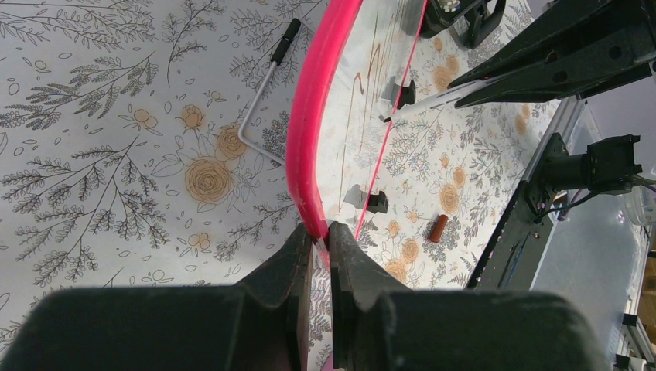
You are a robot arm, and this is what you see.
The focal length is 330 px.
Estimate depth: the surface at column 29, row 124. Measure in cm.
About 22.2 centimeters from the camera.

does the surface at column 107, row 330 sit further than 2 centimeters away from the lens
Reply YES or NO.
YES

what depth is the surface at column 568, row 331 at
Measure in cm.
Looks like 3.2 centimeters.

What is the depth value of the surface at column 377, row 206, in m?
Around 0.344 meters.

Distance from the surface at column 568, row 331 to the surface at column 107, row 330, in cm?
About 4.4 centimeters apart.

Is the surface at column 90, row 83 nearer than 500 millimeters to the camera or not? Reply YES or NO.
YES

